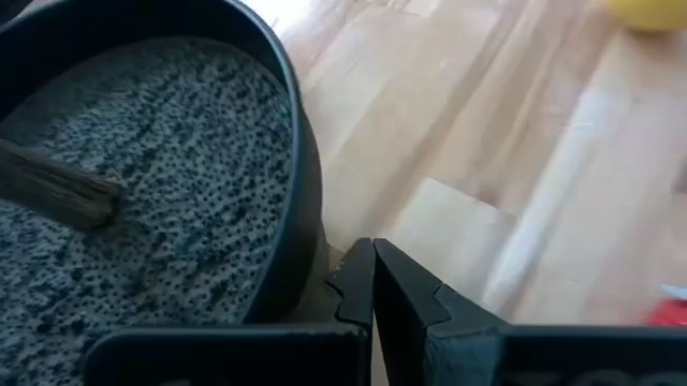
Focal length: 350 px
(1) what sideways move puts the gripper in line with the lemon? [inches] Positive means right.
Solution: 5.2
(2) What forward advance puts the fingertips level with the lemon? [inches]
Solution: 3.0
